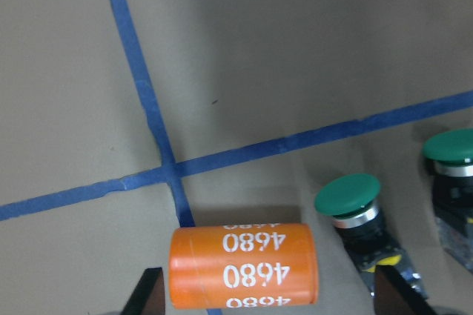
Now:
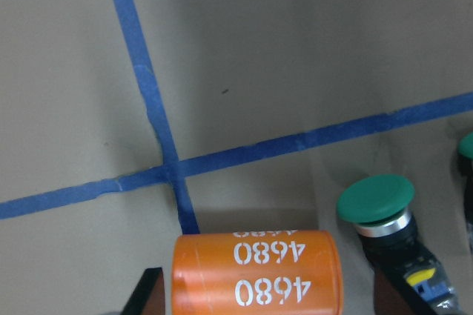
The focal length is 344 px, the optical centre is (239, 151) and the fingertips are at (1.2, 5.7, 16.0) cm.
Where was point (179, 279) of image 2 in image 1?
[175, 265]
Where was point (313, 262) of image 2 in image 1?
[292, 250]
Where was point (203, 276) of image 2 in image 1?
[196, 262]
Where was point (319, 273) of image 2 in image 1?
[297, 259]
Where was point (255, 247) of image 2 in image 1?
[241, 237]
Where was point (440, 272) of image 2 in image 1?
[406, 259]
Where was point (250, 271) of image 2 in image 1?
[237, 258]
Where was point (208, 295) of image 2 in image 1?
[201, 278]
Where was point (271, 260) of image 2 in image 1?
[255, 248]
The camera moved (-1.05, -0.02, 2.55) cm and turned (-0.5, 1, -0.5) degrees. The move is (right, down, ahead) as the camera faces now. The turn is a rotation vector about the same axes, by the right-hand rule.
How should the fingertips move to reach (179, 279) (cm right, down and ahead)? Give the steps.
Same point in image 1: (175, 265)
Lens distortion: small
With the camera's turn undone = (175, 265) rotated by (0.5, -1, 0.5) degrees = (168, 261)
Shift in y = 261 - 279 = -18 px
Pixels from centre = 261 - 151 = 110 px
Depth = (focal length * move down - pixels from centre * move ahead) / shift = (344 * (-0.02) - 110 * 2.55) / (-18) = (-6.88 - 280.5) / (-18) = -287.38 / (-18) = 16.0 cm
Right of the camera = (x - centre x) * depth / focal length = (179 - 239) * 16.0 / 344 = -2.8 cm
Down from the camera = (y - centre y) * depth / focal length = (279 - 151) * 16.0 / 344 = 6.0 cm
Offset = (right, down, depth) - fingertips = (-2.8, 6.0, 16.0) - (1.2, 5.7, 16.0) = (-4.0, 0.3, 0.0) cm
Would closing now pinch that exact spot? maybe
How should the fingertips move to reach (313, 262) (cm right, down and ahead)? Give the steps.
Same point in image 1: (292, 250)
Lens distortion: small
With the camera's turn undone = (292, 250) rotated by (0.5, -1, 0.5) degrees = (285, 247)
Shift in x = 285 - 313 = -28 px
Pixels from centre = 285 - 239 = 46 px
Depth = (focal length * move right - pixels from centre * move ahead) / shift = (344 * (-1.05) - 46 * 2.55) / (-28) = (-361.2 - 117.3) / (-28) = -478.5 / (-28) = 17.1 cm
Right of the camera = (x - centre x) * depth / focal length = (313 - 239) * 17.1 / 344 = 3.7 cm
Down from the camera = (y - centre y) * depth / focal length = (262 - 151) * 17.1 / 344 = 5.5 cm
Offset = (right, down, depth) - fingertips = (3.7, 5.5, 17.1) - (1.2, 5.7, 16.0) = (2.5, -0.2, 1.1) cm
Would closing now pinch that exact spot? maybe
